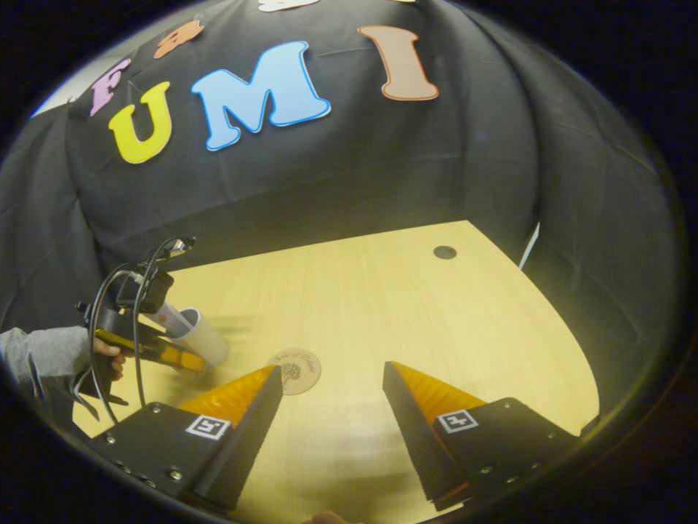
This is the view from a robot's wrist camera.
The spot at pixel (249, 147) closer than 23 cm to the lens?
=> No
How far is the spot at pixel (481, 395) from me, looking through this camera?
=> Roughly 22.6 cm
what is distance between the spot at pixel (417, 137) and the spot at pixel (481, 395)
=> Roughly 62.5 cm
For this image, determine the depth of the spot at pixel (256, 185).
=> Roughly 57.6 cm
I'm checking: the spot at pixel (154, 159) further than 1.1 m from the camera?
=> No
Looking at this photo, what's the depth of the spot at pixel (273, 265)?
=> Roughly 59.9 cm
